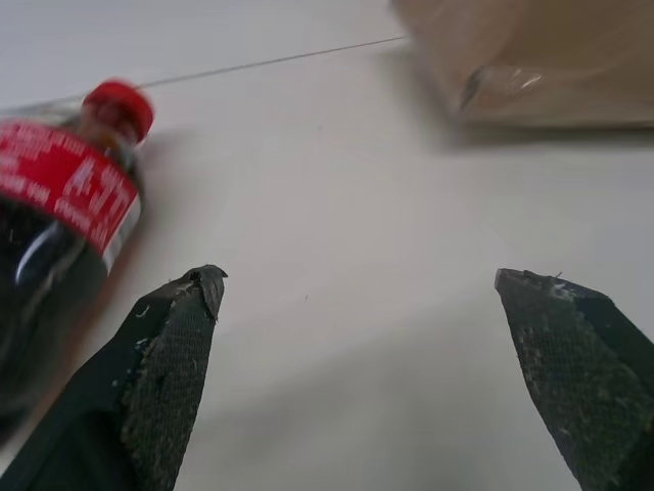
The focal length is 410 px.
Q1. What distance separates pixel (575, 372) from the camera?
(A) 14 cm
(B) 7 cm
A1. (B) 7 cm

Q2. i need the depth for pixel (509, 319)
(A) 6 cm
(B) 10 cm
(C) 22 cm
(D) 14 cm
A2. (B) 10 cm

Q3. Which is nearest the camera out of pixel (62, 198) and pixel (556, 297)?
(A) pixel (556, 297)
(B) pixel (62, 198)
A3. (A) pixel (556, 297)

